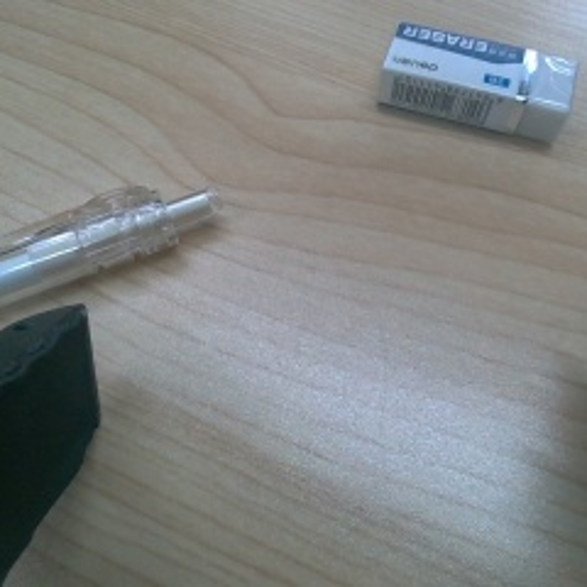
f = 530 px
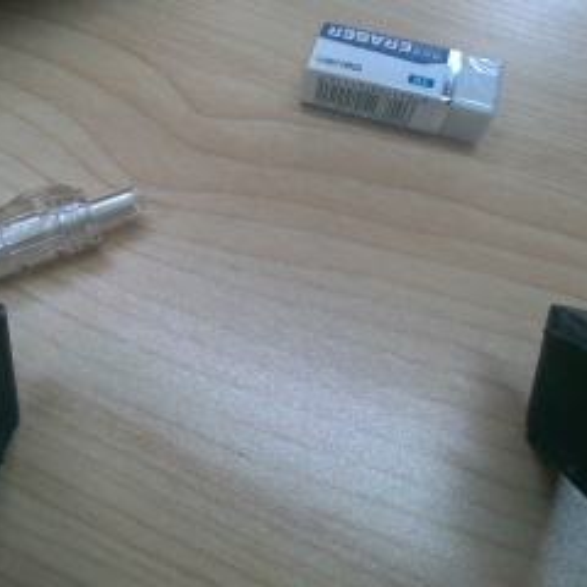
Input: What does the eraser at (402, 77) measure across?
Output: about 2.0 centimetres
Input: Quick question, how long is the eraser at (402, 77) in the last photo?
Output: about 4.3 centimetres
